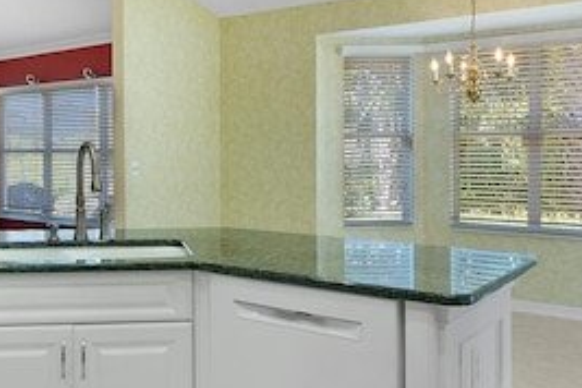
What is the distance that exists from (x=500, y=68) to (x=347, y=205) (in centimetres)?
158

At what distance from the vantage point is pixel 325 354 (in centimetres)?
192

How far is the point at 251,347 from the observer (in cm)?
204

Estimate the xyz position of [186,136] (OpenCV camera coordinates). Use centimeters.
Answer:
(-86, -47, 550)

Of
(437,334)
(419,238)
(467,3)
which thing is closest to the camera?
(437,334)

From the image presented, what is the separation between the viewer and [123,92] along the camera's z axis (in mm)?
4631

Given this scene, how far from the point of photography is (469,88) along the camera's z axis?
15.1 feet

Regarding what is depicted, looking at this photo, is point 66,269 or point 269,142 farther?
point 269,142

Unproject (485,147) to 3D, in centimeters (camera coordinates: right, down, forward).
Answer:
(148, -39, 581)

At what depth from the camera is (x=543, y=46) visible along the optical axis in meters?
5.58

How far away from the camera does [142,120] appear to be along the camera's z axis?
16.0 ft

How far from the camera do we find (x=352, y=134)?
597cm

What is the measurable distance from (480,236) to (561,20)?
1725 millimetres

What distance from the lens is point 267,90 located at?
5.80 m

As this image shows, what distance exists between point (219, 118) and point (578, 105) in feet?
9.04

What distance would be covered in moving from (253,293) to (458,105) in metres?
4.22

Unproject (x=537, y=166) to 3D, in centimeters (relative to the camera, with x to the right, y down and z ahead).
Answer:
(183, -23, 569)

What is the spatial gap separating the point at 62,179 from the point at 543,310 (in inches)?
195

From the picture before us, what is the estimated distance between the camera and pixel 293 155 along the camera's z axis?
225 inches

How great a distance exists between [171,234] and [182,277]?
1.91 ft

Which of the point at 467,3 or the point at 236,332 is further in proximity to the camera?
the point at 467,3

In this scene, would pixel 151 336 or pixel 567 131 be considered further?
pixel 567 131

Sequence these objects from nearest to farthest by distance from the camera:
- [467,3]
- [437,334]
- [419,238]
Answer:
[437,334] → [467,3] → [419,238]
